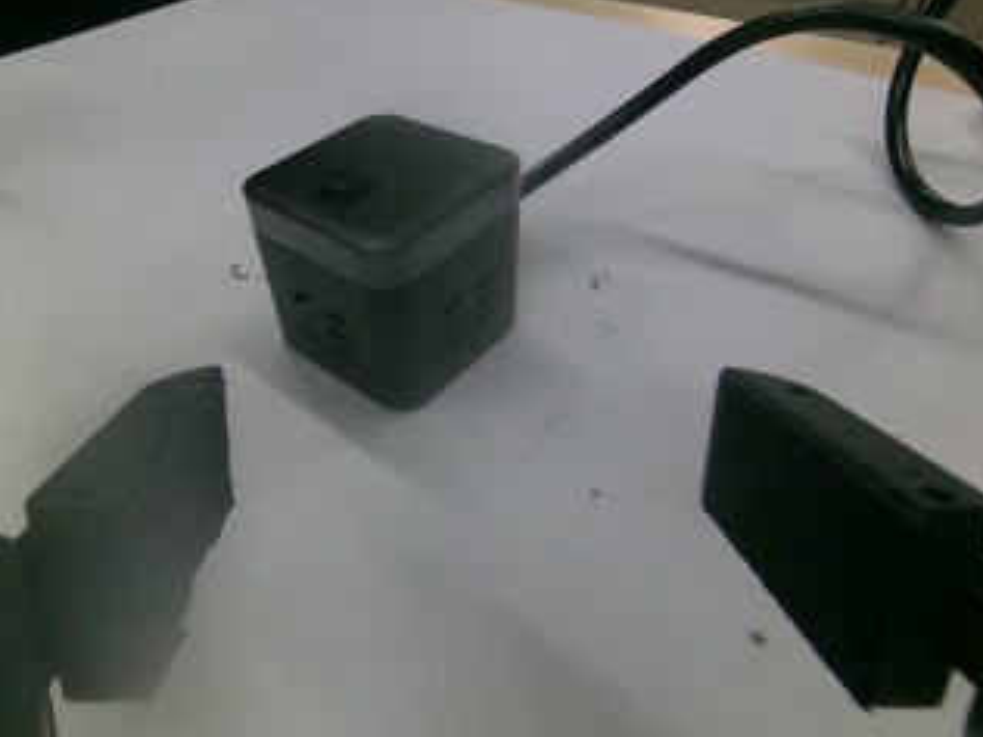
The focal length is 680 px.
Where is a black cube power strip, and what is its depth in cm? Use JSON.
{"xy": [381, 209], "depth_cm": 16.7}
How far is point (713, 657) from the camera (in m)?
0.138
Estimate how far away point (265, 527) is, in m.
0.172
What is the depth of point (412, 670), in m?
0.143
